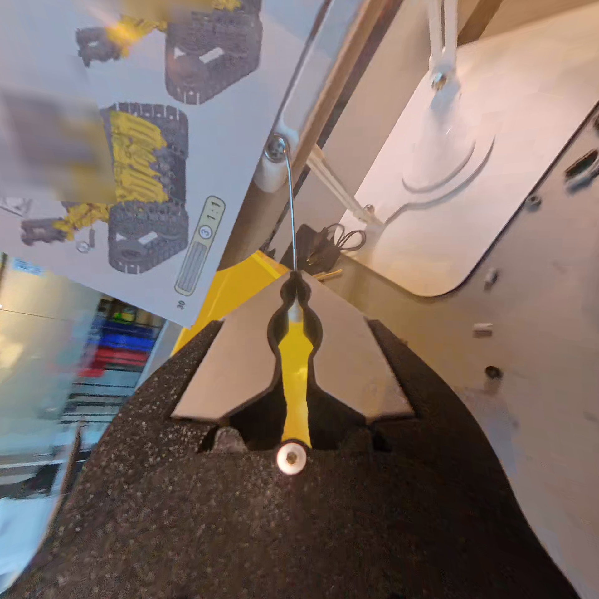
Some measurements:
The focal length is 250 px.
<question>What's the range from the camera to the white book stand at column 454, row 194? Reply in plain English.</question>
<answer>Close to 21.1 centimetres.</answer>
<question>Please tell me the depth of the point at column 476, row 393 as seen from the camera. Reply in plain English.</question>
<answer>Estimated at 16.5 centimetres.</answer>
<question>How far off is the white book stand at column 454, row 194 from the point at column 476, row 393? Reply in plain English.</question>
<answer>About 15.7 centimetres, straight-line.</answer>
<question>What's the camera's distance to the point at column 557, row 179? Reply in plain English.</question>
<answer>Estimated at 16.3 centimetres.</answer>
